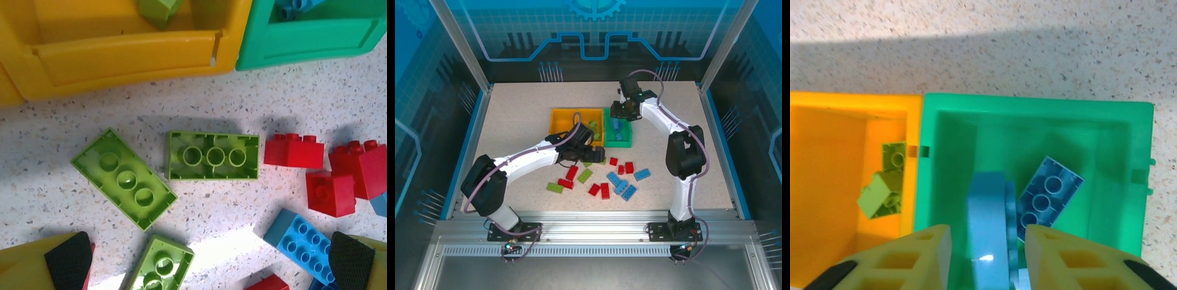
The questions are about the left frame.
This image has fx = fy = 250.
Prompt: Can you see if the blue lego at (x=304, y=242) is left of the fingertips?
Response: no

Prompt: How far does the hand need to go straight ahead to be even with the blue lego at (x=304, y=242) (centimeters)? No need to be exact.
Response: Something like 8 cm.

